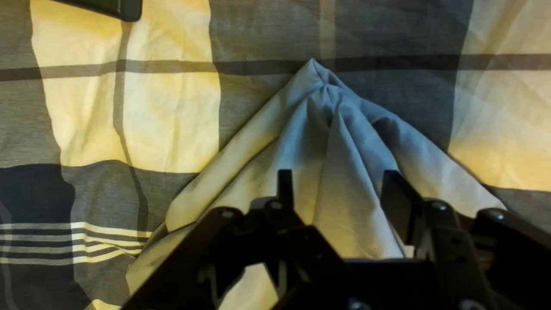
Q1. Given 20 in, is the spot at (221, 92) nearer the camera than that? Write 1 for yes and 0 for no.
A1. 1

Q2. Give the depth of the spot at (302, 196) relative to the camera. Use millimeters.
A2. It's 210 mm away.

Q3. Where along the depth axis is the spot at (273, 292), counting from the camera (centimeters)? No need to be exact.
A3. About 23 cm from the camera.

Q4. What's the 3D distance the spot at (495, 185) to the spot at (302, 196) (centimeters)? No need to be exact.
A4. Estimated: 12 cm.

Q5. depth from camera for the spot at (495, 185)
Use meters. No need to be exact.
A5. Roughly 0.20 m.

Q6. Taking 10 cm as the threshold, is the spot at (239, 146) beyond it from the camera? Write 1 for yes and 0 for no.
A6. 1

